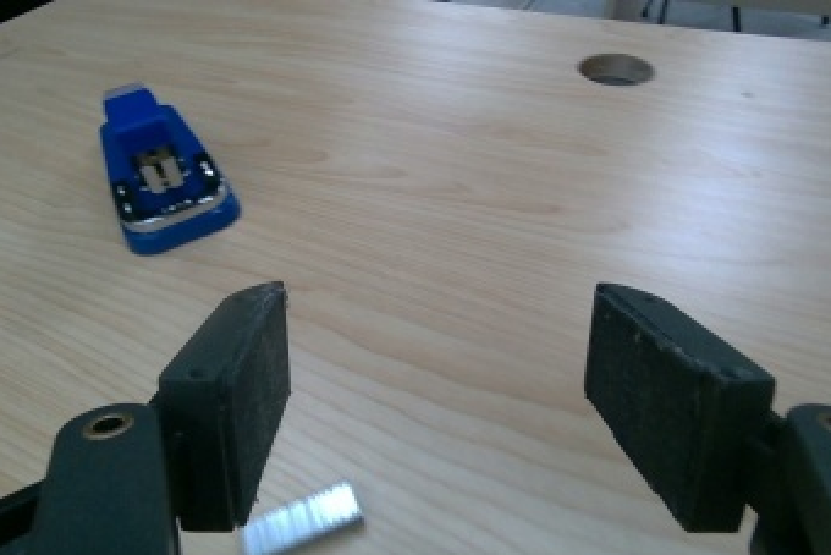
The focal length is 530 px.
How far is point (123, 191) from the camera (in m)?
0.27
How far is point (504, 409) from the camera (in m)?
0.19
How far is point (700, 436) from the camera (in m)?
0.07
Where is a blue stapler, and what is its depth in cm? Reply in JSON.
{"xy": [172, 194], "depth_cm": 26.4}
